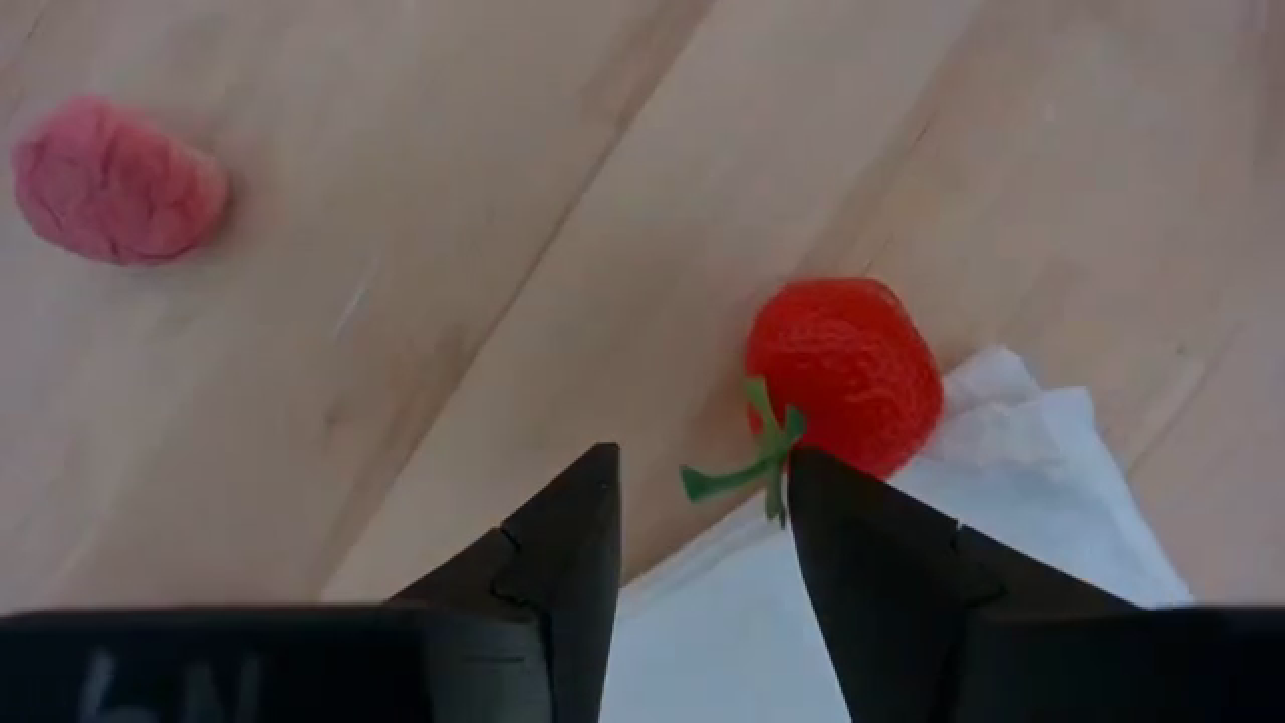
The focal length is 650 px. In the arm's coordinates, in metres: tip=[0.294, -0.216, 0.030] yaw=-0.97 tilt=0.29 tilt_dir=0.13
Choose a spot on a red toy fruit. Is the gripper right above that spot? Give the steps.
Red toy fruit: at (836, 350)
Spot straight below the gripper: (670, 437)
Error right in the image ≈ 0.026 m
Error up in the image ≈ 0.021 m
Image right, in the arm's axes = (cos(yaw), sin(yaw)) = (cos(-0.97), sin(-0.97)) = (0.565, -0.825)
Image up, in the arm's axes = (-sin(yaw), cos(yaw)) = (0.825, 0.565)
Move = error right * image right + error up * image up = 0.026 * (0.565, -0.825) + 0.021 * (0.825, 0.565) = (0.032, -0.010) m
New position = tip + move = (0.294, -0.216) + (0.032, -0.010) = (0.326, -0.226) m
Length of the move = sqrt(0.032^2 + (-0.010)^2) = 0.034 m
Lined up (within 0.02 m)? 0.034 >= 0.02, so no
